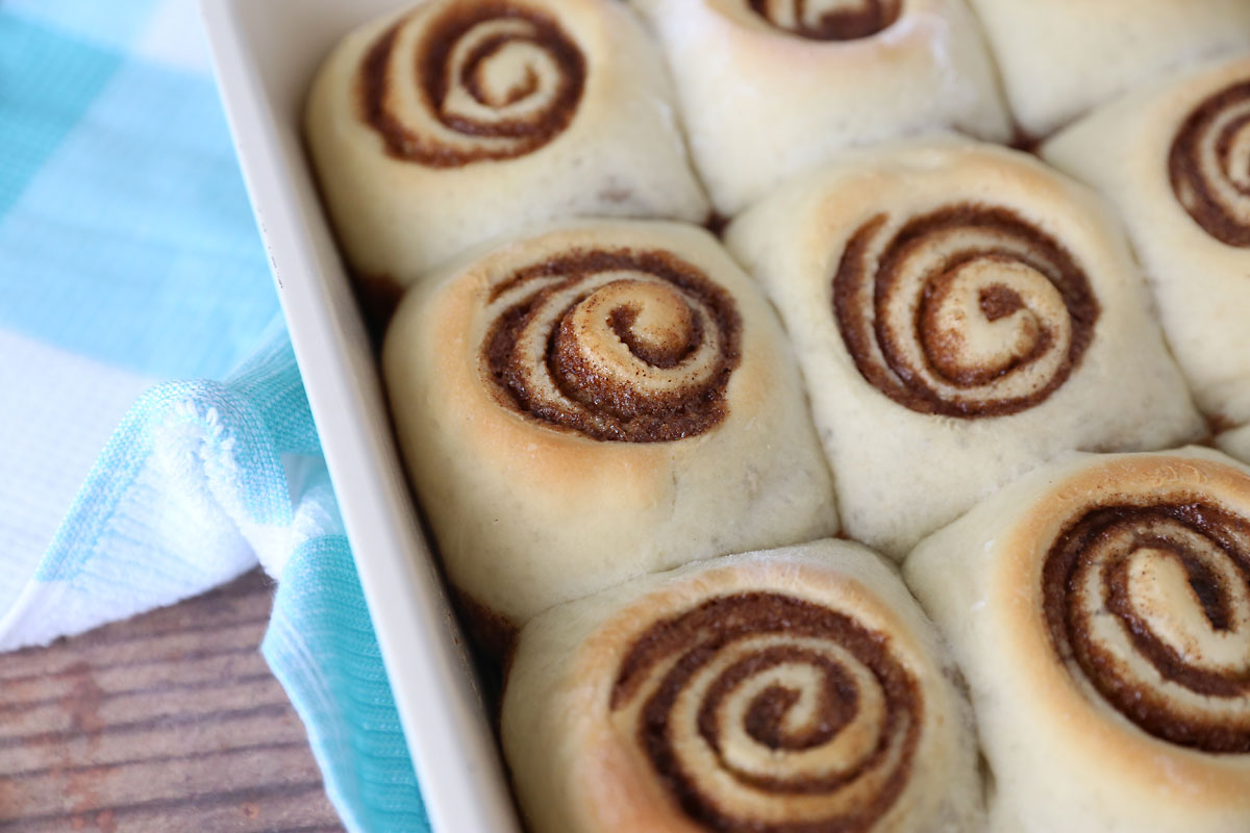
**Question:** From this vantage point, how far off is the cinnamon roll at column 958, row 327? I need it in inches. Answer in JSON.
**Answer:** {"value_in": 11.5}

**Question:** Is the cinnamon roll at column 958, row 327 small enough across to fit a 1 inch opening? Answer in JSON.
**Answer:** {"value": false}

